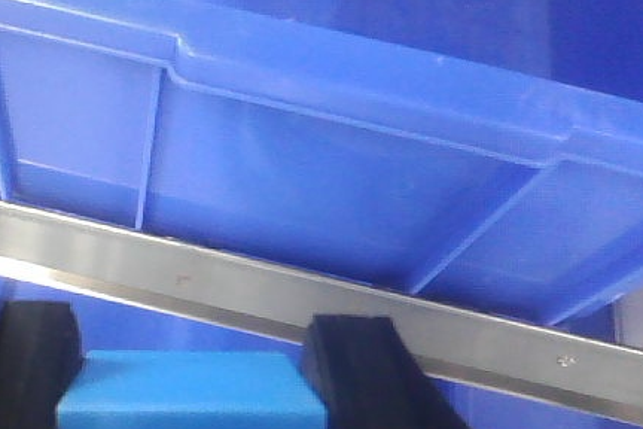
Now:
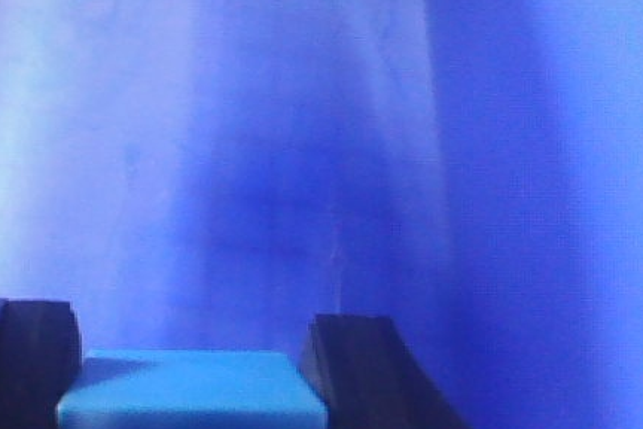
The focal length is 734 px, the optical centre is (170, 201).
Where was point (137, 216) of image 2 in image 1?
out of view
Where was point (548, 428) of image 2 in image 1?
[617, 90]
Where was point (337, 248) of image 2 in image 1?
[461, 10]
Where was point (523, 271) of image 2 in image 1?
[607, 3]
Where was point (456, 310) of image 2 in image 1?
[550, 59]
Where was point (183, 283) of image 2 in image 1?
[344, 19]
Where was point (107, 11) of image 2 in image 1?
out of view
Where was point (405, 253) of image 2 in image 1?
[513, 20]
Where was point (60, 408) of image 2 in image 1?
on the gripper
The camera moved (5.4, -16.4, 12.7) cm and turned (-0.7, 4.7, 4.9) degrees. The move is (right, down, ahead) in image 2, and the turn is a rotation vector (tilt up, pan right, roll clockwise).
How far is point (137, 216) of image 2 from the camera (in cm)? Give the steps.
In image 1: out of view, so can't triangulate
Depth by eye ≈ 34.9 cm
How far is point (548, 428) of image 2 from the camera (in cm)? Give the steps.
In image 1: (617, 90)
Lens distortion: small
With the camera's turn undone = (617, 90) rotated by (0.7, -4.7, -4.9) degrees = (528, 52)
Parallax in y = 52 − 428 = -376 px
Pixels from centre = 52 − 201 = -149 px
Depth = (focal length × move down − pixels from centre × move ahead) ÷ parallax = (734 × (-16.4) − (-149) × 12.7) ÷ (-376) = (-12037.6 − (-1892.3)) ÷ (-376) = -10145.3 ÷ (-376) = 27.0 cm
